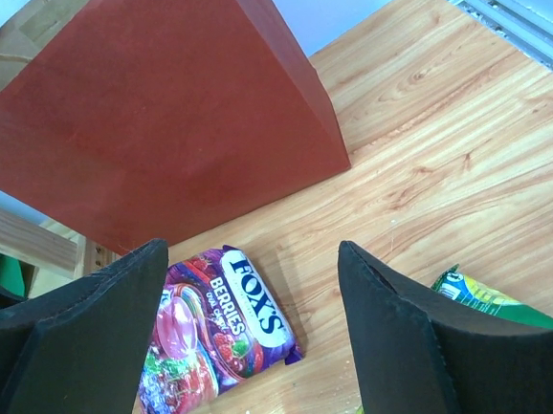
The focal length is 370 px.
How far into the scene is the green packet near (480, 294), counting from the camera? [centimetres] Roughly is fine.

26

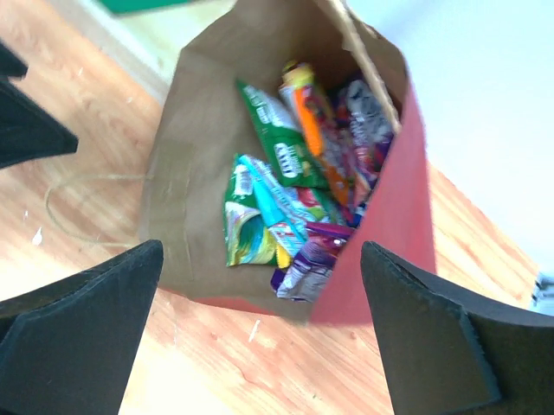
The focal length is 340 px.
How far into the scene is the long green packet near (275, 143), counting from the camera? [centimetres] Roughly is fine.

36

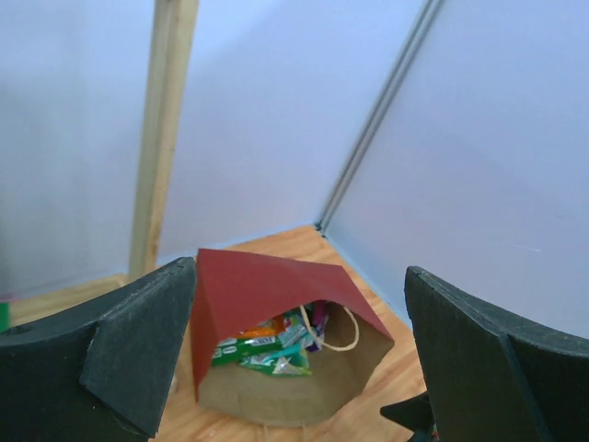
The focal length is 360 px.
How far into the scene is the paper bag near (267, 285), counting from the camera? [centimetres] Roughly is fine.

61

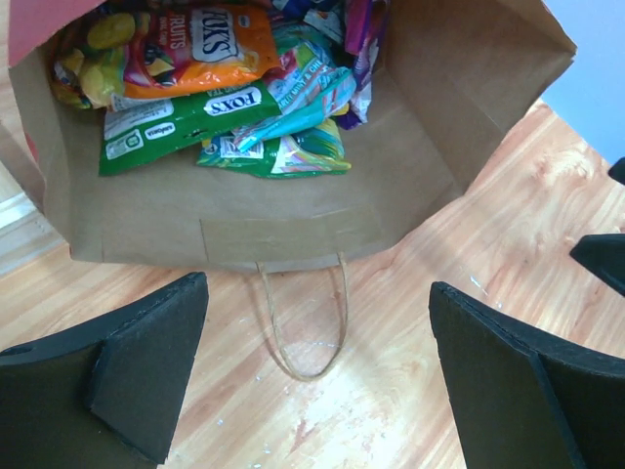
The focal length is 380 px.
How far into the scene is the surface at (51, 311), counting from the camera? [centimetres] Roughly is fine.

27

